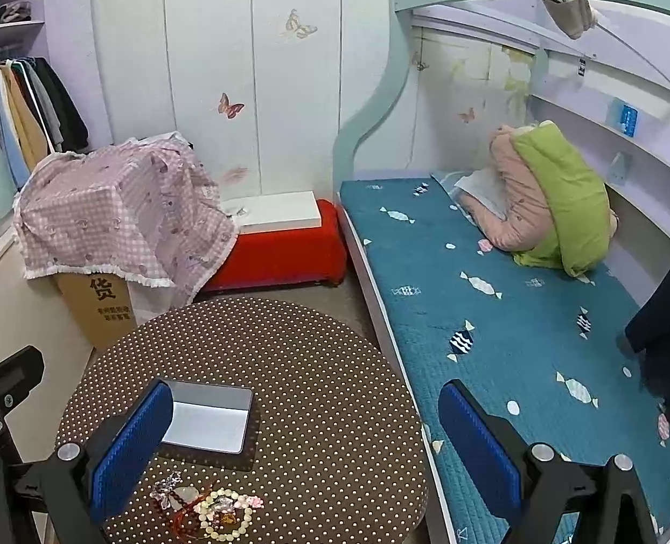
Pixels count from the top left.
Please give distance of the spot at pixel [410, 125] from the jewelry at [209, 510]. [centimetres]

It comes to 165.8 cm.

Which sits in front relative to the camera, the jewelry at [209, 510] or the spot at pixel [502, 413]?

The jewelry at [209, 510] is the nearer one.

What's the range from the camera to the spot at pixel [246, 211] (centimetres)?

Approximately 147.8 cm.

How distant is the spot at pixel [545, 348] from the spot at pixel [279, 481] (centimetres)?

Looks like 86.2 cm.

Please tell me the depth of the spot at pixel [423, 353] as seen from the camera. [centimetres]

Depth: 83.5 cm.

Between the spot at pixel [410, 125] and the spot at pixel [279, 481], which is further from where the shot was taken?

The spot at pixel [410, 125], by depth.

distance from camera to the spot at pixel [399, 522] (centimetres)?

Somewhere near 30.0 cm.

